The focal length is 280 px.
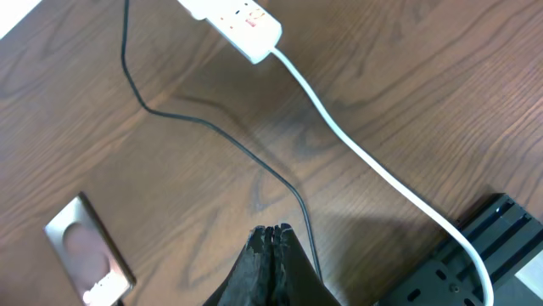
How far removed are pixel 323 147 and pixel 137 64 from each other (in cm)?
32.8

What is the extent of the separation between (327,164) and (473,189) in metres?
0.167

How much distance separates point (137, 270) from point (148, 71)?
11.73 inches

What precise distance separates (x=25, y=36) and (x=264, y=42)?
0.471 meters

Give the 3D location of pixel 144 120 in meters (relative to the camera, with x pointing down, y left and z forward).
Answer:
(-0.048, 0.191, 0.422)

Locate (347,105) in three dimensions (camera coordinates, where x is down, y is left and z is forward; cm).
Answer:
(-6.0, -10.3, 36.1)

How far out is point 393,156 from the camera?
1.108 feet

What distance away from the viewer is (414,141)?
336mm

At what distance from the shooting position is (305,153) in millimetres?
361

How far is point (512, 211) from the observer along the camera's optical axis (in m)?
0.283

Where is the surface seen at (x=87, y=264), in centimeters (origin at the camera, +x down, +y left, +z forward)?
(16.2, 25.9, 39.0)

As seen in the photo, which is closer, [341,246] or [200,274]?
[341,246]

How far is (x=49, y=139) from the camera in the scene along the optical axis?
454mm

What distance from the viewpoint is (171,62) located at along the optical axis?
1.414 ft

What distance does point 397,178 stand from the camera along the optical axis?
33.2 cm

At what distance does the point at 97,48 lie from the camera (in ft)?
1.538

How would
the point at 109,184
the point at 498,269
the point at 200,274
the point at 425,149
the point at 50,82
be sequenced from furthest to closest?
the point at 50,82 > the point at 109,184 > the point at 200,274 > the point at 425,149 > the point at 498,269

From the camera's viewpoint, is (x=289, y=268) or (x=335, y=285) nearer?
(x=289, y=268)

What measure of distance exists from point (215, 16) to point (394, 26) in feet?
0.818

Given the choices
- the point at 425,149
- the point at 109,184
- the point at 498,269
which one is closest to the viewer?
the point at 498,269

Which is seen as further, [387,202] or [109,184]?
[109,184]

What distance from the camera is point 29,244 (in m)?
0.424

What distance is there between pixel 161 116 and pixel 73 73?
0.200 m
